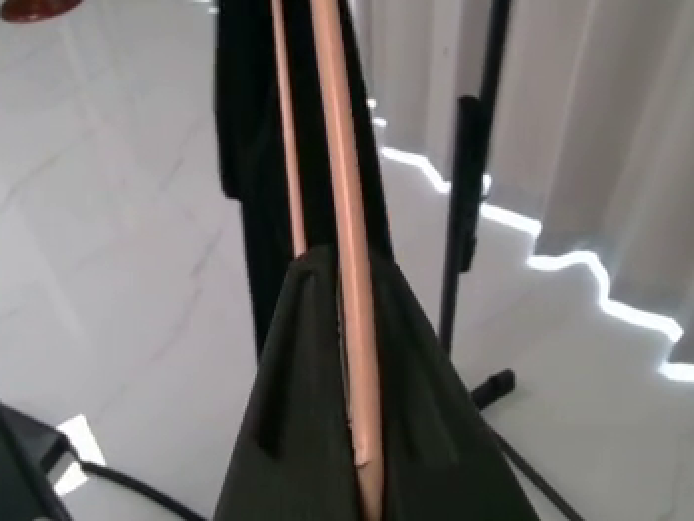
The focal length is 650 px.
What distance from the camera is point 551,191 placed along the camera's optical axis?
1522 mm

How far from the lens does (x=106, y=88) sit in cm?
217.6

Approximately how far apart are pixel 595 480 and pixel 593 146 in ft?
2.226

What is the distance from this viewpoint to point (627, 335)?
1420 mm

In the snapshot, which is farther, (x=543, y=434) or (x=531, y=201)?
(x=531, y=201)

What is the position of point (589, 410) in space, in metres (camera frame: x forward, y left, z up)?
(1.311, -0.476, -0.297)

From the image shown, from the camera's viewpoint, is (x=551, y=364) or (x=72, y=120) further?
(x=72, y=120)

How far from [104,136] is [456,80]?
3.590 ft

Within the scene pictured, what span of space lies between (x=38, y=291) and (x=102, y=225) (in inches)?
10.19

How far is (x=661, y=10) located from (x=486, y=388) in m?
0.753

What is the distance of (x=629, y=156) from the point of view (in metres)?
1.380

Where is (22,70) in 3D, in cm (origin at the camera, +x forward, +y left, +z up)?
(231.0, 120.7, 71.1)

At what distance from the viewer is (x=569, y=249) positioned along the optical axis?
1572mm

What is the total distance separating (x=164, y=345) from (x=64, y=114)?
3.553 feet

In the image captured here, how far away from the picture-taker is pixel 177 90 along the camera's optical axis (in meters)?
2.135

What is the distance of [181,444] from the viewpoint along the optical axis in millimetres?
1266

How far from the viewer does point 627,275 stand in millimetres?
1476

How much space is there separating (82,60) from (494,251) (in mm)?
1670

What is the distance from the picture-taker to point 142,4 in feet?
8.421

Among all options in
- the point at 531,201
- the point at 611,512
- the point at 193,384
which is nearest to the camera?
the point at 611,512

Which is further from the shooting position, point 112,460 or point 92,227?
point 92,227

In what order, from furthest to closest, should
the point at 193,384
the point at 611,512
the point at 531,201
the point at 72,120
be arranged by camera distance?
the point at 72,120, the point at 531,201, the point at 193,384, the point at 611,512

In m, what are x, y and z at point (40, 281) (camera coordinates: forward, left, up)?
(1.589, 0.786, -0.053)
